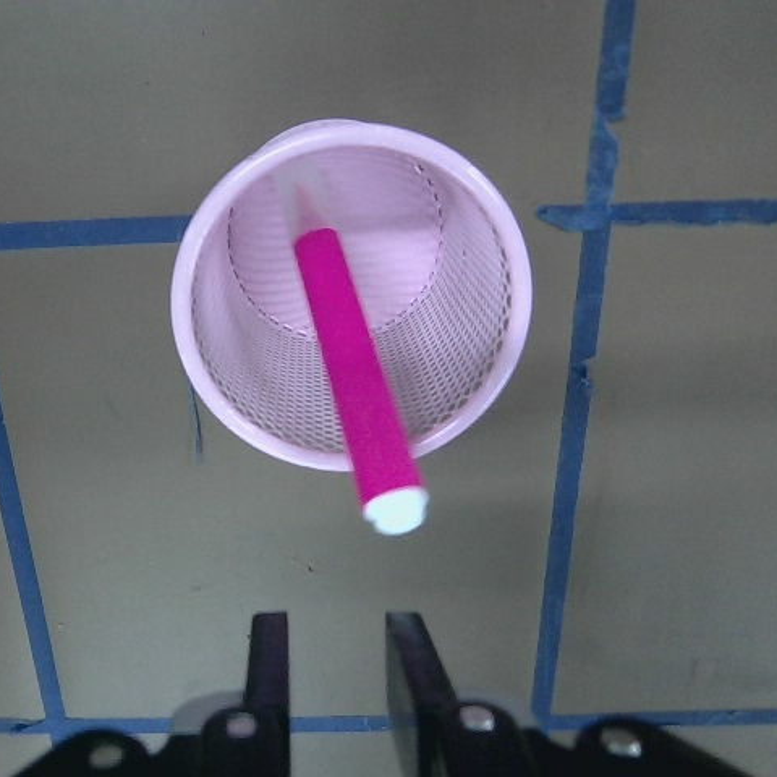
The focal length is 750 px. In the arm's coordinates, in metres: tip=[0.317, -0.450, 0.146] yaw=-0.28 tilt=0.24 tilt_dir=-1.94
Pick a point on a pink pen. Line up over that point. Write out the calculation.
Pink pen: at (356, 376)
Where the gripper would land: (317, 398)
Offset right in the image ~ 0.008 m
Offset up in the image ~ 0.041 m
Image right, in the arm's axes = (cos(yaw), sin(yaw)) = (cos(-0.28), sin(-0.28)) = (0.961, -0.276)
Image up, in the arm's axes = (-sin(yaw), cos(yaw)) = (0.276, 0.961)
Move = offset right * image right + offset up * image up = 0.008 * (0.961, -0.276) + 0.041 * (0.276, 0.961) = (0.019, 0.037) m
Goal = tip + move = (0.317, -0.450) + (0.019, 0.037) = (0.336, -0.413) m
Distance to move = sqrt(0.019**2 + 0.037**2) = 0.042 m
Lined up already (within 0.02 m)? 0.042 >= 0.02, so no
